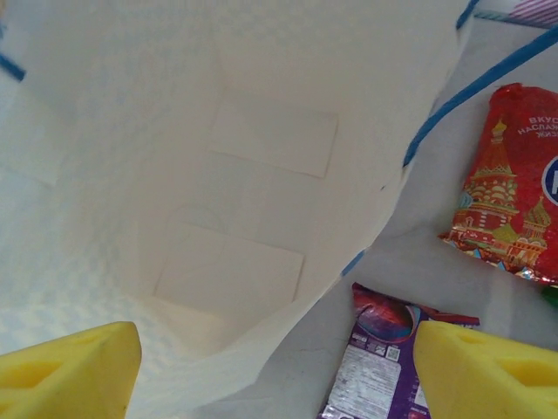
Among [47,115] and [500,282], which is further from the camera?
[500,282]

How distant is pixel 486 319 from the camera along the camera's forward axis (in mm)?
376

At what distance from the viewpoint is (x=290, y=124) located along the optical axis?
43.6 centimetres

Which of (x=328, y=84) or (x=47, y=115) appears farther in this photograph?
(x=328, y=84)

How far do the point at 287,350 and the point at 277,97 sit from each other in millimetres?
307

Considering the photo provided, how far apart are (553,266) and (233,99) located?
40.7 centimetres

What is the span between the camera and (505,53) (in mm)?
464

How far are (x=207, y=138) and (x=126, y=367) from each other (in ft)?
1.220

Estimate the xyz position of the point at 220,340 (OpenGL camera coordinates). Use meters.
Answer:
(-0.059, -0.141, -0.372)

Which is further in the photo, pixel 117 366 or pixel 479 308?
pixel 479 308

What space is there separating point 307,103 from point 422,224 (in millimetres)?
206

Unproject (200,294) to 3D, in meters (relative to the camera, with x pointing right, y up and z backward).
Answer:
(-0.082, -0.094, -0.384)

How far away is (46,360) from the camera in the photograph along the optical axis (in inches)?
2.74

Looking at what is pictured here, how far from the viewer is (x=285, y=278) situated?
38.8 cm

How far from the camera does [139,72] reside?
0.250 meters

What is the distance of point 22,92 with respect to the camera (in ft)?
0.514

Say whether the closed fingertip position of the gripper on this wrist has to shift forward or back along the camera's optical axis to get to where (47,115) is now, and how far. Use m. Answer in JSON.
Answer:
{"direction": "forward", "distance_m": 0.082}

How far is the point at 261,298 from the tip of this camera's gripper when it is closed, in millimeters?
297

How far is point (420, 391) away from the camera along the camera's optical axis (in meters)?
0.329

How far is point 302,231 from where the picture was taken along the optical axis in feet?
1.317

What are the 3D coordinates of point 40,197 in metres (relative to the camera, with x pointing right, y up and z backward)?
(-0.129, 0.007, -0.187)

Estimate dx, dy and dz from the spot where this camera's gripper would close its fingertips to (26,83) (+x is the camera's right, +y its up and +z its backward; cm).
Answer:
(-11.6, 9.4, -6.5)

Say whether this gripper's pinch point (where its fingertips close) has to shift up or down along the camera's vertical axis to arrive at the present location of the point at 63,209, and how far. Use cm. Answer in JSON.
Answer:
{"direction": "up", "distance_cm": 3.6}

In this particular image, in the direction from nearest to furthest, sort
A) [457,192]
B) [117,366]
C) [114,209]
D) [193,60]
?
[117,366] < [114,209] < [193,60] < [457,192]

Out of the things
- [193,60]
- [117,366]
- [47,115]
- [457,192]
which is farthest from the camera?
[457,192]

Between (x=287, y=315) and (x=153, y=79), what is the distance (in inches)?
10.44

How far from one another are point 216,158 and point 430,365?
372 millimetres
